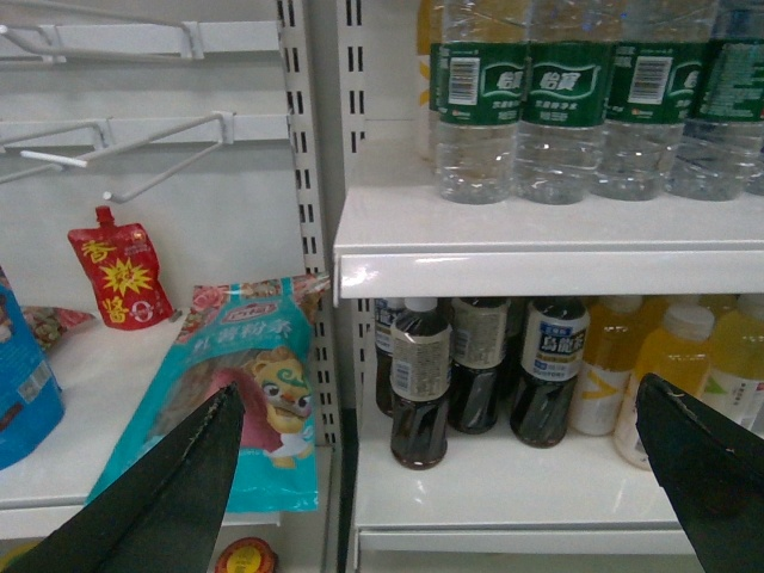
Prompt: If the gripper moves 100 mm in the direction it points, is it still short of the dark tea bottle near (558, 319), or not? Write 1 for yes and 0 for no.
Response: 1

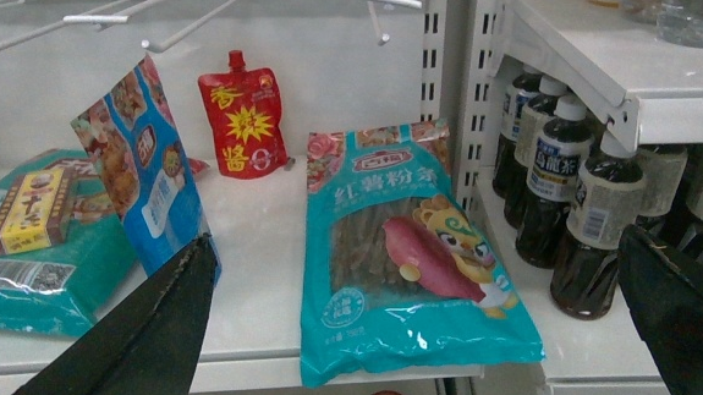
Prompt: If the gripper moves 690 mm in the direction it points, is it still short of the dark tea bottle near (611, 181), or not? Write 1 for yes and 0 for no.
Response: 0

